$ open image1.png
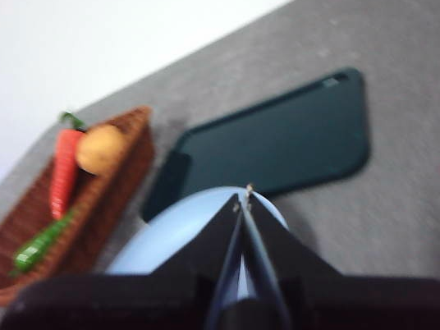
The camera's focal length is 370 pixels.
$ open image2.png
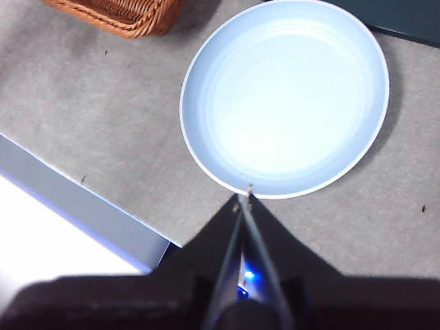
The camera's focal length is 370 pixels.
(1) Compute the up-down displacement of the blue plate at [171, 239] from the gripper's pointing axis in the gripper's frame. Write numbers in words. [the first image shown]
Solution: down: sixteen centimetres
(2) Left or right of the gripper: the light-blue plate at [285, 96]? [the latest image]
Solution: right
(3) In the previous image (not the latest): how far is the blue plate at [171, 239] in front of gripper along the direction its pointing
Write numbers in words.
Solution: twenty centimetres
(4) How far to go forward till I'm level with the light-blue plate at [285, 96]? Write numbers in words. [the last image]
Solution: twenty-five centimetres
